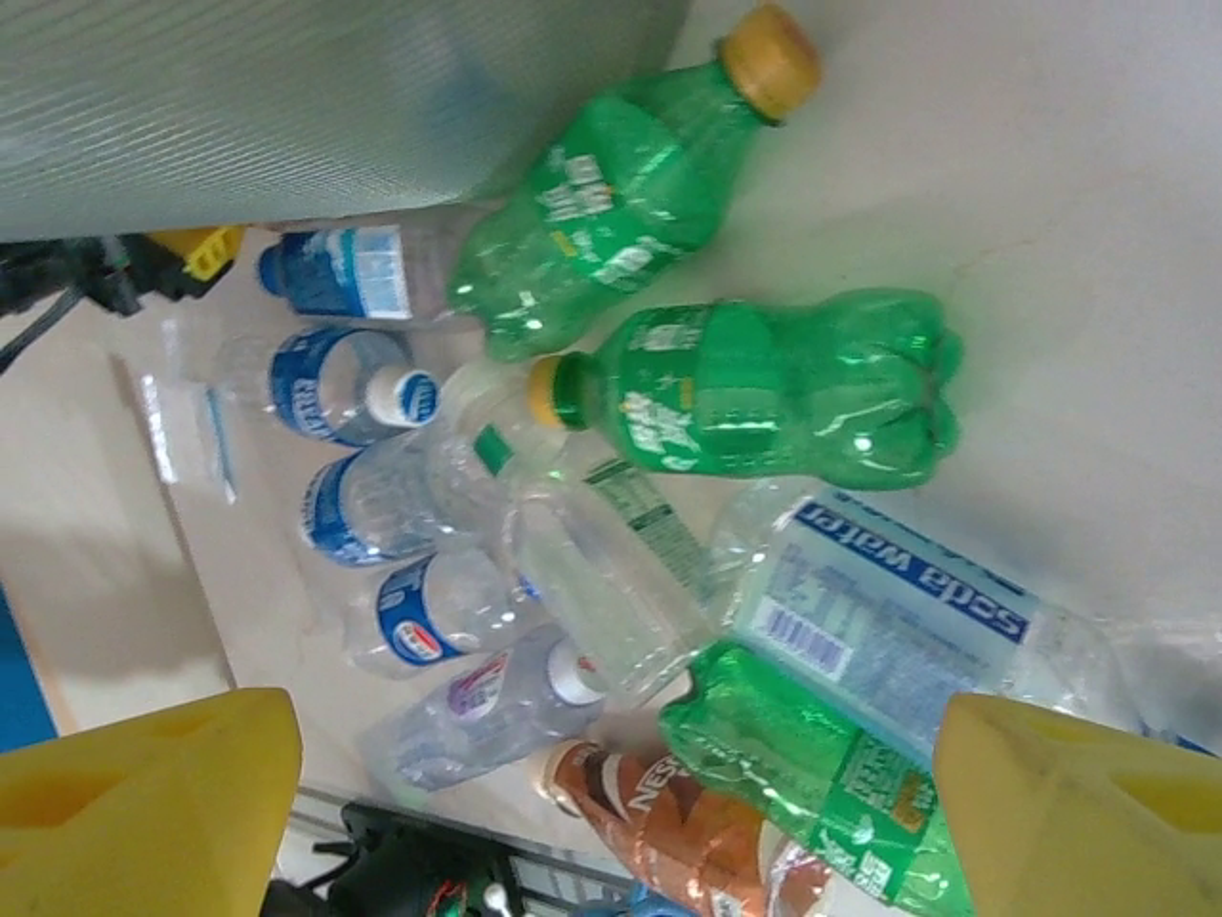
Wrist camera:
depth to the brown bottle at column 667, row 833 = 31 cm
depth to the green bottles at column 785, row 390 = 23 cm
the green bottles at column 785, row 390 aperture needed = 6 cm
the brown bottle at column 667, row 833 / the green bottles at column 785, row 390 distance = 20 cm
